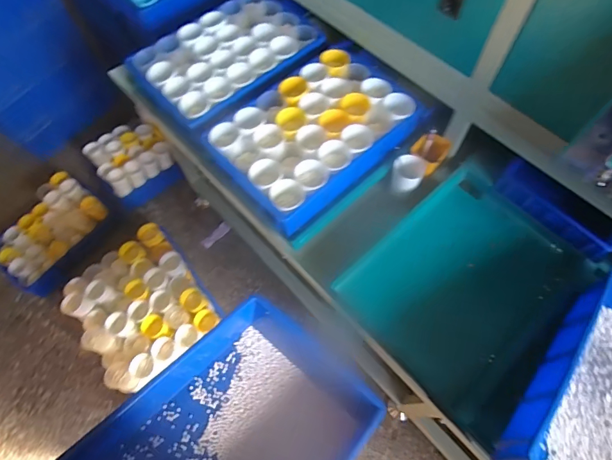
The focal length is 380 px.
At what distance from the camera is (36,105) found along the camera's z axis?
1433 mm

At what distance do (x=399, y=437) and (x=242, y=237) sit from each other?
2.710 feet

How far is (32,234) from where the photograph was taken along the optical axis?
132.4 centimetres

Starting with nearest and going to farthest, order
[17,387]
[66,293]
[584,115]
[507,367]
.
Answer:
1. [584,115]
2. [507,367]
3. [66,293]
4. [17,387]

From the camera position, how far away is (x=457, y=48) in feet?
2.174

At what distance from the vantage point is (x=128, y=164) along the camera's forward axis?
1.376m

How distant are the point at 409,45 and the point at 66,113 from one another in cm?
140.3

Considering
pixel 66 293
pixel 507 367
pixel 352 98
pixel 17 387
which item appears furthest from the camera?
pixel 17 387

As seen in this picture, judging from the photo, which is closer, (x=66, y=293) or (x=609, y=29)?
(x=609, y=29)

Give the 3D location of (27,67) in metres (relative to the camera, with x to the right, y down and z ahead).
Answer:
(-0.996, -0.579, 1.352)

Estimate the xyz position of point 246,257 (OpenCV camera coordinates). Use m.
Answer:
(-0.221, 0.101, 1.396)

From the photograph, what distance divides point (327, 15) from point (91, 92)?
3.769 ft

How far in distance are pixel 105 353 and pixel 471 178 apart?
101.7 centimetres

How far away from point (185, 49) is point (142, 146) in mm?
646

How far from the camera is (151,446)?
0.540m

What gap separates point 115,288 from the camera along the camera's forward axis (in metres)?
1.086

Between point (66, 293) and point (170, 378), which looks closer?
point (170, 378)

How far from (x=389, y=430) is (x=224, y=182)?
87.4 centimetres

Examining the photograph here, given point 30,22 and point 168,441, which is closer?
point 168,441

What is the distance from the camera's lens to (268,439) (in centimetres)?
57.9

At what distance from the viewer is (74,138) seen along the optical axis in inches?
62.45

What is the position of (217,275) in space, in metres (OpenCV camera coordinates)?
(-0.321, 0.167, 1.377)

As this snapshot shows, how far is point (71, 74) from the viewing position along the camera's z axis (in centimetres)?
147.2
